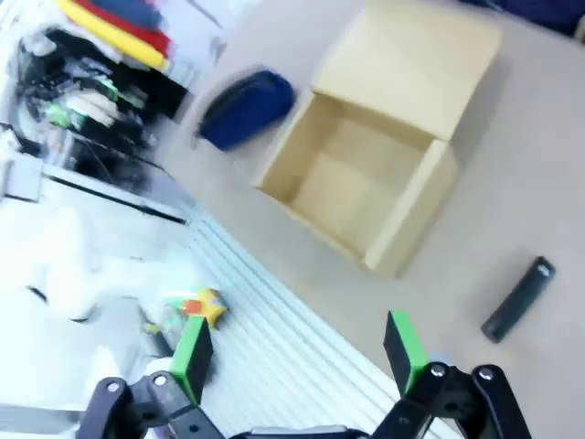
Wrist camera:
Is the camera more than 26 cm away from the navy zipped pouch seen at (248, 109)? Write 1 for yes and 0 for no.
1
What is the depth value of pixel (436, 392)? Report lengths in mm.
Around 84 mm
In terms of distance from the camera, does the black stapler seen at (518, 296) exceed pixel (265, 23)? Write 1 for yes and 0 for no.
0
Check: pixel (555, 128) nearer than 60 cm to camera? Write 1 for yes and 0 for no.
1
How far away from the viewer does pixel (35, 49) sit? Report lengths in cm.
Around 113.6 cm
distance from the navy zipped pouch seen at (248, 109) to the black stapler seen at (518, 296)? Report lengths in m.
Around 0.540 m
